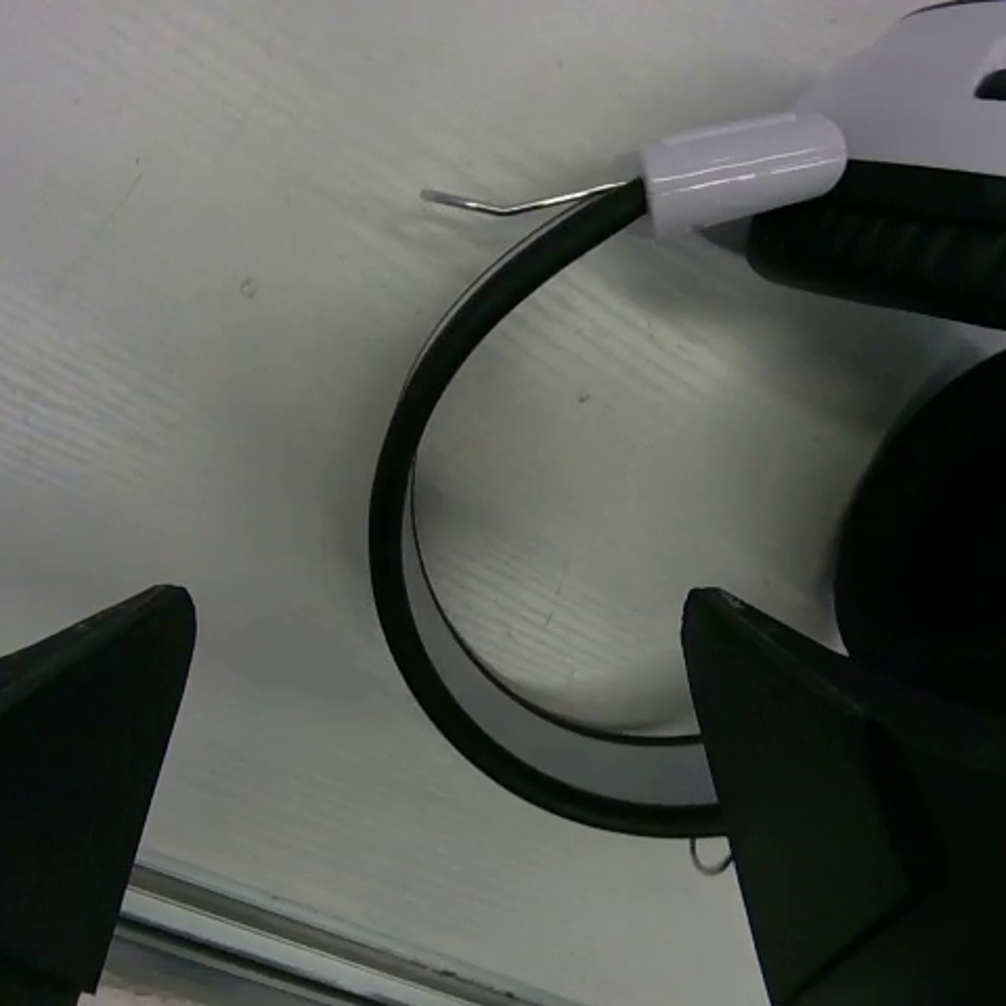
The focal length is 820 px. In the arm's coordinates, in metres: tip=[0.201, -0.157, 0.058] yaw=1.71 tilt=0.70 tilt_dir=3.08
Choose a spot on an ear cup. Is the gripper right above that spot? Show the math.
Ear cup: pixel (998, 252)
Going straight down, the gripper lands at: (415, 555)
Gap right in the image ~ 0.096 m
Gap up in the image ~ 0.061 m
Image right, in the arm's axes = (cos(yaw), sin(yaw)) = (cos(1.71), sin(1.71)) = (-0.139, 0.990)
Image up, in the arm's axes = (-sin(yaw), cos(yaw)) = (-0.990, -0.139)
Move = gap right * image right + gap up * image up = 0.096 * (-0.139, 0.990) + 0.061 * (-0.990, -0.139) = (-0.074, 0.087) m
Goal = tip + move = (0.201, -0.157) + (-0.074, 0.087) = (0.127, -0.070) m
Length of the move = sqrt((-0.074)**2 + 0.087**2) = 0.114 m
Lined up (within 0.02 m)? 0.114 >= 0.02, so no
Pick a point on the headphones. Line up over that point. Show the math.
Headphones: pixel (948, 179)
Going straight down, the gripper lands at: (415, 555)
Gap right in the image ~ 0.090 m
Gap up in the image ~ 0.073 m
Image right, in the arm's axes = (cos(yaw), sin(yaw)) = (cos(1.71), sin(1.71)) = (-0.139, 0.990)
Image up, in the arm's axes = (-sin(yaw), cos(yaw)) = (-0.990, -0.139)
Move = gap right * image right + gap up * image up = 0.090 * (-0.139, 0.990) + 0.073 * (-0.990, -0.139) = (-0.085, 0.079) m
Goal = tip + move = (0.201, -0.157) + (-0.085, 0.079) = (0.116, -0.078) m
Length of the move = sqrt((-0.085)**2 + 0.079**2) = 0.116 m
Lined up already (within 0.02 m)? 0.116 >= 0.02, so no
